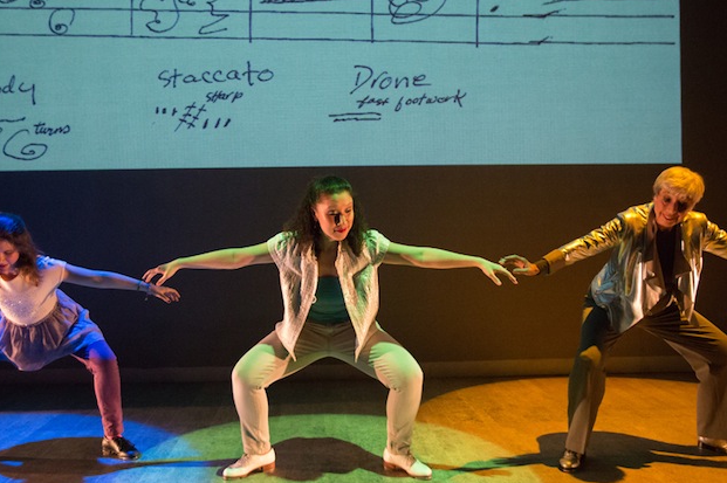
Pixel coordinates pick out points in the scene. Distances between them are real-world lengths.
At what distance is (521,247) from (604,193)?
65 centimetres

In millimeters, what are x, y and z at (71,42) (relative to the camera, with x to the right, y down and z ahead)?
(-1805, -1231, 4974)

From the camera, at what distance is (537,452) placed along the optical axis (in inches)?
137

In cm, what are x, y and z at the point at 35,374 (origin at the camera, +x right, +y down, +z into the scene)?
(-212, 86, 513)

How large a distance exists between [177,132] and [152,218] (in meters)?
0.57

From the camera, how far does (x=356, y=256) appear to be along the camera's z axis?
327cm

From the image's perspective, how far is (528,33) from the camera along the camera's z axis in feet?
16.7

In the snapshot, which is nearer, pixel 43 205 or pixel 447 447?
pixel 447 447

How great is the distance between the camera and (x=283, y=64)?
16.5ft

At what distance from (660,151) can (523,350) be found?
157 cm

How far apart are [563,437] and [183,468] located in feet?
5.74

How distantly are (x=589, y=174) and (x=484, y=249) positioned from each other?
33.2 inches

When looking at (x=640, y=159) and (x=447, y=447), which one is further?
(x=640, y=159)

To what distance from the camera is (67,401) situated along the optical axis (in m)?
4.60

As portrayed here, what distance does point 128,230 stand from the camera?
5.10 metres

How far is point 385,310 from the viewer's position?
5.18 meters

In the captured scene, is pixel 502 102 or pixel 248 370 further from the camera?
pixel 502 102

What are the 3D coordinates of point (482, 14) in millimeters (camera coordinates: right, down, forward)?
(759, -1443, 5085)

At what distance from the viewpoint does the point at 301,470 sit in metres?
3.22

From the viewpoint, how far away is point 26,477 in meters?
3.17

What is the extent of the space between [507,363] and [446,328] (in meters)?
0.47
